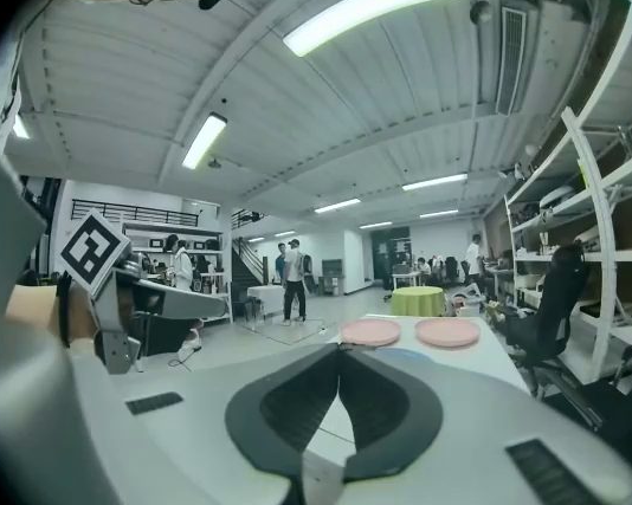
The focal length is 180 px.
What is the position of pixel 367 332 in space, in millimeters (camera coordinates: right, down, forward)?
(209, 337, 683)

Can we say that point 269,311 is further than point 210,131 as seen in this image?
Yes

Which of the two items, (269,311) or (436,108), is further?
(269,311)

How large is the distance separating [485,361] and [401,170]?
370.7 cm

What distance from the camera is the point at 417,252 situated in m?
5.17

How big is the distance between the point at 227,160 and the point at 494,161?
500.2 cm

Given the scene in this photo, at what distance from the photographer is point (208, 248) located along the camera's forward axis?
3439 mm

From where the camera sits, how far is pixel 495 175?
247.2 centimetres

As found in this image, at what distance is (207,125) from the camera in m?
1.52

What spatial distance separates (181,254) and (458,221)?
6.71m

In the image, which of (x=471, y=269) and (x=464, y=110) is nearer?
(x=464, y=110)

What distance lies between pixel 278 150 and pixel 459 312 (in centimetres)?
358.8

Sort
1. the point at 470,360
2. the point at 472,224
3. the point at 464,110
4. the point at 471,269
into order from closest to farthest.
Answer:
the point at 470,360, the point at 464,110, the point at 471,269, the point at 472,224

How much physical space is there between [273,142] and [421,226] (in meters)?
4.92

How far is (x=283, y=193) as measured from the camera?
428.4 cm

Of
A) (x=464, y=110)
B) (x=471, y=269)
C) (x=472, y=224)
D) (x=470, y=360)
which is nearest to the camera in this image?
(x=470, y=360)

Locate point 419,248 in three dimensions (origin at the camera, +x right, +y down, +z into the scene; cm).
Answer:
(330.3, -12.0, 513.3)

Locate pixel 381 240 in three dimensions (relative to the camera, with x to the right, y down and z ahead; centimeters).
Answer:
(208.6, -38.4, 542.4)

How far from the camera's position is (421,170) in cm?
309.4

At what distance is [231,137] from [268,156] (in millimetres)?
703

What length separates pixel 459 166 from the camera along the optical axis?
2.69 metres

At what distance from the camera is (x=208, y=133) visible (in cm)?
163.1

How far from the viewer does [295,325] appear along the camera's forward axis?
322.7 centimetres
